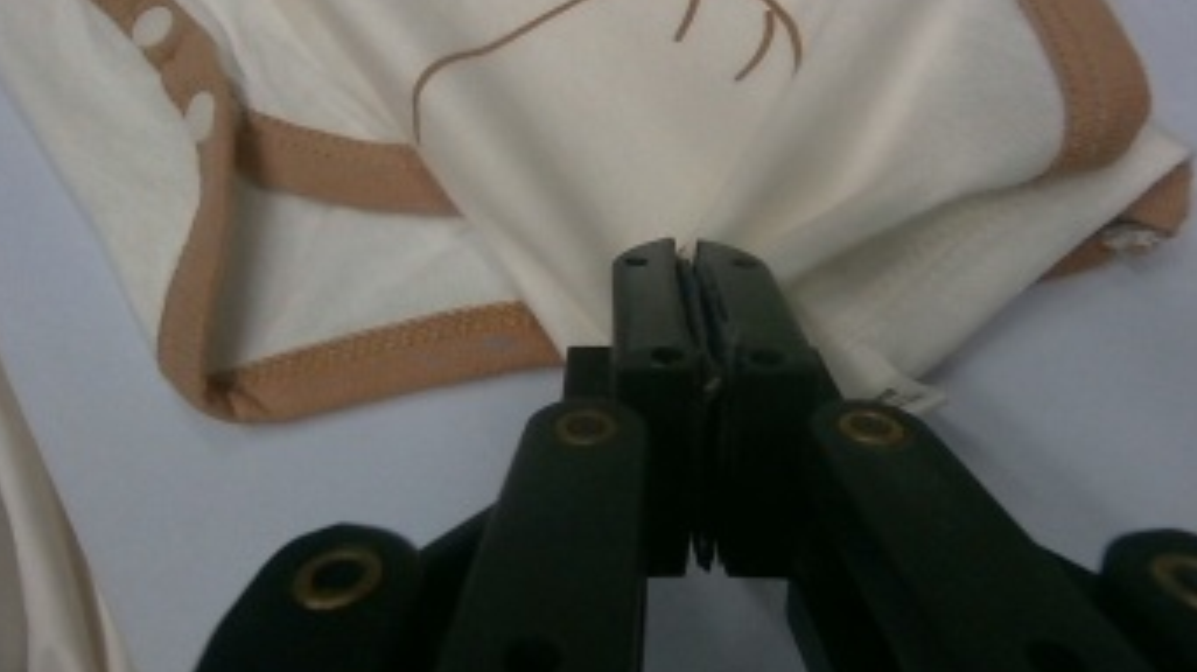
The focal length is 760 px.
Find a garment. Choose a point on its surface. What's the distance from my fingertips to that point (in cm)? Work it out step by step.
Where the fingertips would meet: at (667, 313), depth ≈ 11.2 cm
Garment: at (523, 61), depth ≈ 13.5 cm
Ahead = object depth − fingertip depth = 13.5 − 11.2 = 2.3 cm
Right of the fingertips ≈ -2.4 cm
Down from the fingertips ≈ -4.3 cm
Total distance = √(ahead² + right² + down²) = √(2.3² + (-2.4)² + (-4.3)²) = 5.4 cm
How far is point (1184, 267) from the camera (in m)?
0.107
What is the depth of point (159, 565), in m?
0.111
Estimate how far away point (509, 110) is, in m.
0.130
